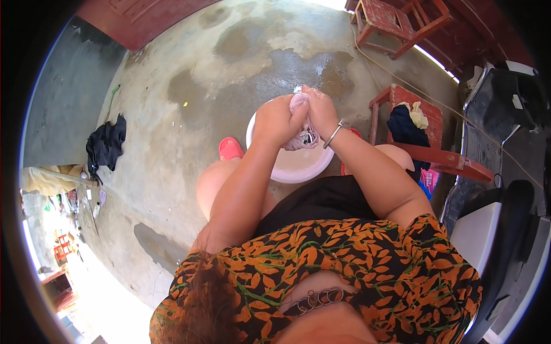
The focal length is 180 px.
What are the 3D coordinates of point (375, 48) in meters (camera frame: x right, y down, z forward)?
(0.489, -0.726, 0.708)

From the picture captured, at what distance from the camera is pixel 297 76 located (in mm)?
767

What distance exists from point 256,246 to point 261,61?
0.88m

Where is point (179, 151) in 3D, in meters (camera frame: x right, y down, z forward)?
(-0.564, -0.134, 0.781)

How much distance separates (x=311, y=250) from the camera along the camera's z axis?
0.651 feet

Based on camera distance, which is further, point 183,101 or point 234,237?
point 183,101

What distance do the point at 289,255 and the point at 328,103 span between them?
27.4 centimetres

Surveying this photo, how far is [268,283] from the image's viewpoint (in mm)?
180

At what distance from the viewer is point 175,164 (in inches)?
30.89

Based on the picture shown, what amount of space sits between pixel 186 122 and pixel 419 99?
1.11 metres

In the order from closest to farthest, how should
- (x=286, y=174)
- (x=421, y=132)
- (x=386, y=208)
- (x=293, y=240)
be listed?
1. (x=293, y=240)
2. (x=386, y=208)
3. (x=421, y=132)
4. (x=286, y=174)

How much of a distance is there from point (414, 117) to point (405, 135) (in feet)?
0.31

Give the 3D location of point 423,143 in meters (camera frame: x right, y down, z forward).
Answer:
(0.436, -0.111, 0.442)

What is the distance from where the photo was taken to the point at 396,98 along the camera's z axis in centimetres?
53.0

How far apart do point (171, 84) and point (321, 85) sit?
2.784 feet

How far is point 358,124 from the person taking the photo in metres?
0.80

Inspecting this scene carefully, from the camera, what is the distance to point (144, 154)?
0.79m

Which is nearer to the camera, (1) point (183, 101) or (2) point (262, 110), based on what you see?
(2) point (262, 110)

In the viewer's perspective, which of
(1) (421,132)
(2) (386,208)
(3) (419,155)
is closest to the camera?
(2) (386,208)

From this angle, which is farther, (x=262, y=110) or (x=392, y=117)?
(x=392, y=117)

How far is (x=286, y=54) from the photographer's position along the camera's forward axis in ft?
2.52

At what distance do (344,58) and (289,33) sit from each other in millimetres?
336

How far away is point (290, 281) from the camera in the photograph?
180mm
